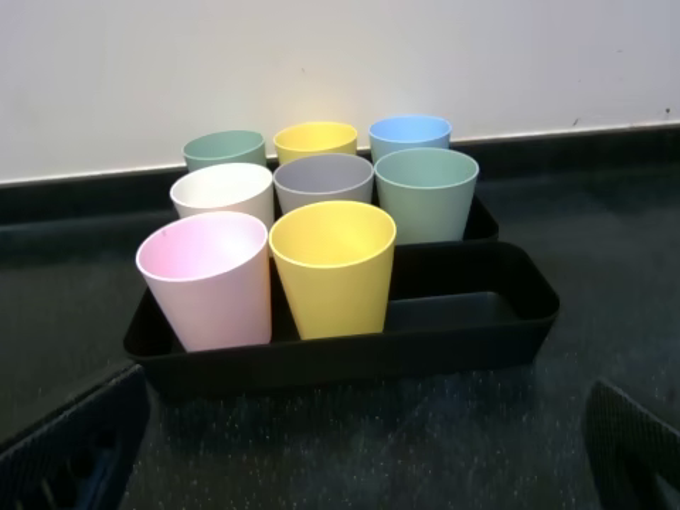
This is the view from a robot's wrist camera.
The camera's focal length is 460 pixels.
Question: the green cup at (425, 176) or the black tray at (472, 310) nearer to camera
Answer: The black tray is nearer the lens.

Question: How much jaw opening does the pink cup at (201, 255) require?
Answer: Looks like 7.0 centimetres.

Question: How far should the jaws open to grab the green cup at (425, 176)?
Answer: Probably around 7.5 centimetres.

